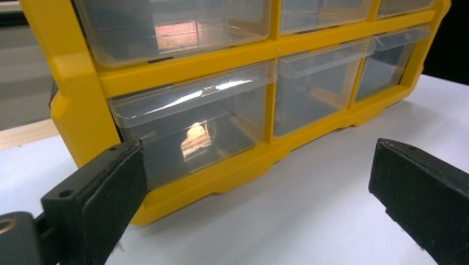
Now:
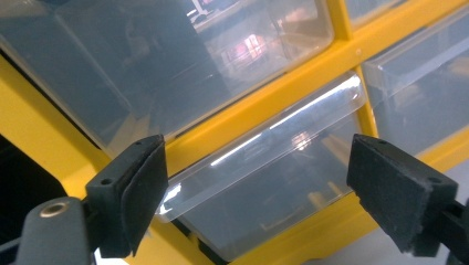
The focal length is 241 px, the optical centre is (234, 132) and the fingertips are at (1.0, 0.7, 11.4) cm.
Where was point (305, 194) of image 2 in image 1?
[215, 150]
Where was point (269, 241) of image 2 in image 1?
[183, 179]
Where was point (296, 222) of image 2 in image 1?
[206, 166]
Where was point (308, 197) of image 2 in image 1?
[217, 152]
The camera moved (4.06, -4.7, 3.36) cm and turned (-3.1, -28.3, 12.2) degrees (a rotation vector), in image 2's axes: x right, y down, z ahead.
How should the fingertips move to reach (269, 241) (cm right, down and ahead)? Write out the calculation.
Same point in image 1: (183, 179)
Lens distortion: small
With the camera's turn undone = (183, 179) rotated by (3.1, 28.3, -12.2) degrees = (314, 163)
Shift in y = 163 - 241 = -78 px
Pixels from centre = 163 - 132 = 31 px
Depth = (focal length * move down - pixels from centre * move ahead) / shift = (241 * (-4.7) - 31 * 3.36) / (-78) = (-1132.7 - 104.16) / (-78) = -1236.86 / (-78) = 15.9 cm
Right of the camera = (x - centre x) * depth / focal length = (269 - 234) * 15.9 / 241 = 2.3 cm
Down from the camera = (y - centre y) * depth / focal length = (241 - 132) * 15.9 / 241 = 7.2 cm
Offset = (right, down, depth) - fingertips = (2.3, 7.2, 15.9) - (1.0, 0.7, 11.4) = (1.3, 6.5, 4.5) cm
Would the fingertips close on that exact spot? no
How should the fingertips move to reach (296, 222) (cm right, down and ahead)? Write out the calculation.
Same point in image 1: (206, 166)
Lens distortion: small
With the camera's turn undone = (206, 166) rotated by (3.1, 28.3, -12.2) degrees = (336, 147)
Shift in y = 147 - 222 = -75 px
Pixels from centre = 147 - 132 = 15 px
Depth = (focal length * move down - pixels from centre * move ahead) / shift = (241 * (-4.7) - 15 * 3.36) / (-75) = (-1132.7 - 50.4) / (-75) = -1183.1 / (-75) = 15.8 cm
Right of the camera = (x - centre x) * depth / focal length = (296 - 234) * 15.8 / 241 = 4.1 cm
Down from the camera = (y - centre y) * depth / focal length = (222 - 132) * 15.8 / 241 = 5.9 cm
Offset = (right, down, depth) - fingertips = (4.1, 5.9, 15.8) - (1.0, 0.7, 11.4) = (3.1, 5.2, 4.4) cm
Would the fingertips close on that exact spot? no
